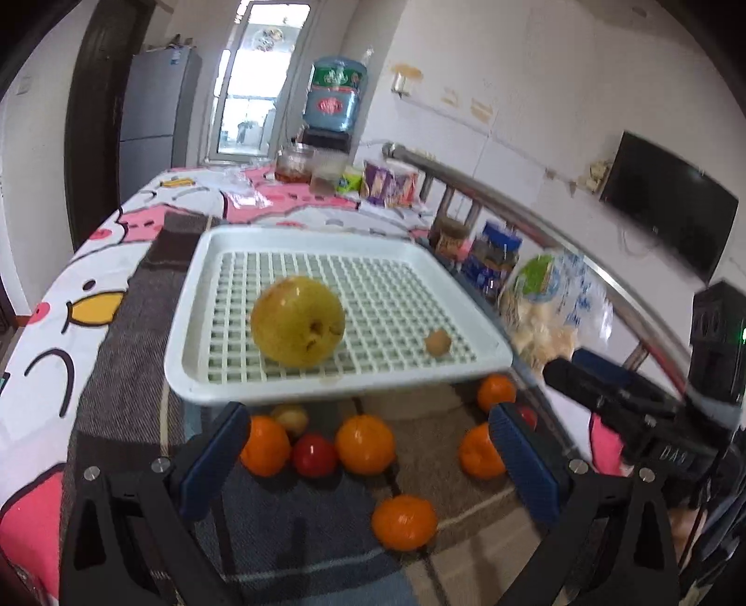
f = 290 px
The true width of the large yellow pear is 3 inches.
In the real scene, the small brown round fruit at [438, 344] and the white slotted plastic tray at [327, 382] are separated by 5 inches, point to point.
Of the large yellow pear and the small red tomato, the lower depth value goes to the small red tomato.
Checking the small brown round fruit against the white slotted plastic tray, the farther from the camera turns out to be the small brown round fruit.
